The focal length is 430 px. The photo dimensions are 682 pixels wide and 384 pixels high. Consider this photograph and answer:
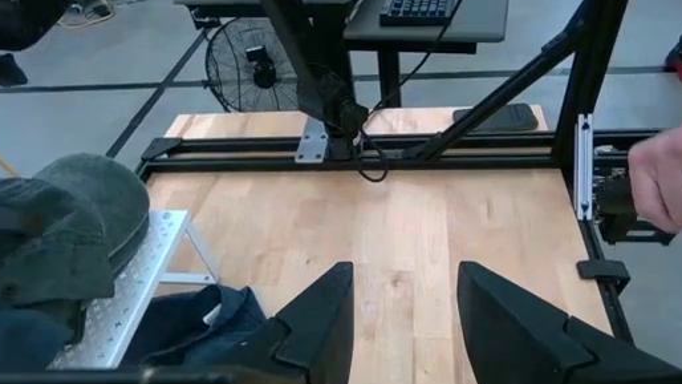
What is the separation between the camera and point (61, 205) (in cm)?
42.5

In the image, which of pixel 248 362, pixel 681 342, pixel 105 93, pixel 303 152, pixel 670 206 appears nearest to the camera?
pixel 248 362

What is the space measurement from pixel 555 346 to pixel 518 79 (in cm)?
60.3

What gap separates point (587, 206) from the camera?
0.60 metres

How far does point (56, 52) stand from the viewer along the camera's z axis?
3.57m

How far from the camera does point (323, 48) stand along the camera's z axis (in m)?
0.61

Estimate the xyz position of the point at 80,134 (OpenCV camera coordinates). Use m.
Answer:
(-1.536, -0.335, 2.614)

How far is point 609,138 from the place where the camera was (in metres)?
0.69

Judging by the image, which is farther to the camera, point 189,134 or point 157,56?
point 157,56

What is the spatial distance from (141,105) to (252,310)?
2.59 metres

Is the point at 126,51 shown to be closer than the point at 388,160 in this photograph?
No

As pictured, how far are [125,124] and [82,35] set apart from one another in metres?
1.71

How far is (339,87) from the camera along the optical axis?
0.65m

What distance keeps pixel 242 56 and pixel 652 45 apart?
2476 mm

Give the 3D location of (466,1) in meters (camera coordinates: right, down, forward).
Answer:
(0.302, -0.455, 1.020)

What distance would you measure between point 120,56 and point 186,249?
321.8 cm

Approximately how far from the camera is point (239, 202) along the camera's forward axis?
0.73m

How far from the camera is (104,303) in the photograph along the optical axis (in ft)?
1.45

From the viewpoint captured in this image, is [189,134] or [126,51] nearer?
[189,134]

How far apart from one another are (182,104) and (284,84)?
0.87 metres

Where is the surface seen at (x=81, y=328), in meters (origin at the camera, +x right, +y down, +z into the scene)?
(-0.246, 0.130, 0.417)

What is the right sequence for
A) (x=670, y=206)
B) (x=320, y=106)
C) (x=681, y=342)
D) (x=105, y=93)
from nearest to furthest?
(x=670, y=206) → (x=320, y=106) → (x=681, y=342) → (x=105, y=93)

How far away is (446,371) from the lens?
48.3 cm
